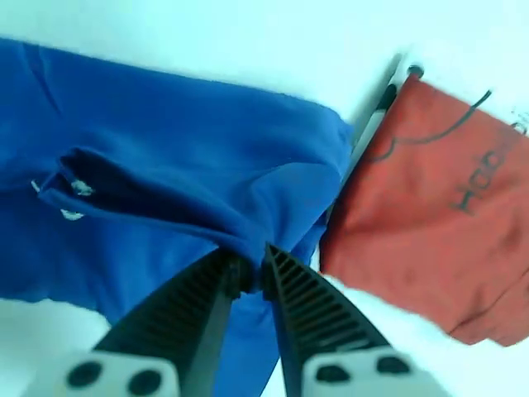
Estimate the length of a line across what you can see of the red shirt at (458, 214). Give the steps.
Physical size ≈ 13.8 cm
Edge pixels: (411, 312), (504, 122)
Size in pixels = √((504 − 411)² + (312 − 122)²) = 212 px
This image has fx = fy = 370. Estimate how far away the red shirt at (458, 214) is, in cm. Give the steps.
Distance from the camera = focal length × physical size / size in pixels = 370 × 13.8 / 212 = 24.1 cm
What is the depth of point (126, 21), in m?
0.249
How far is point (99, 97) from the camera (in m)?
0.232
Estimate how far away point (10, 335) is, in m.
0.258
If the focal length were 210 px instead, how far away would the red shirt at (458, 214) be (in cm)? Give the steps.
Distance from the camera = focal length × physical size / size in pixels = 210 × 13.8 / 212 = 13.7 cm
